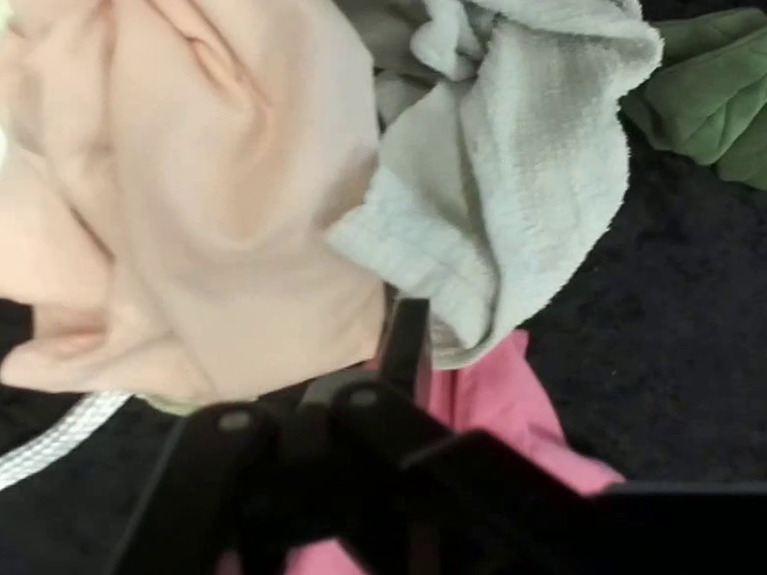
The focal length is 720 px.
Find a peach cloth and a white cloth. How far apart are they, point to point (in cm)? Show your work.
Peach cloth: pixel (183, 88), depth ≈ 23.6 cm
White cloth: pixel (512, 43), depth ≈ 29.9 cm
Offset in the image plane ≈ 11.3 cm
Depth offset = 29.9 - 23.6 = 6.3 cm
Distance = √(offset in the image plane² + depth offset²) = √(11.3² + 6.3²) = 12.9 cm
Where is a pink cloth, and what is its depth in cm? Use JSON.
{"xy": [490, 398], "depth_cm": 33.9}
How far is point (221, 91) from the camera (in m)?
0.241
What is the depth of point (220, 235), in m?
0.237
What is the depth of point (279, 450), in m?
0.107
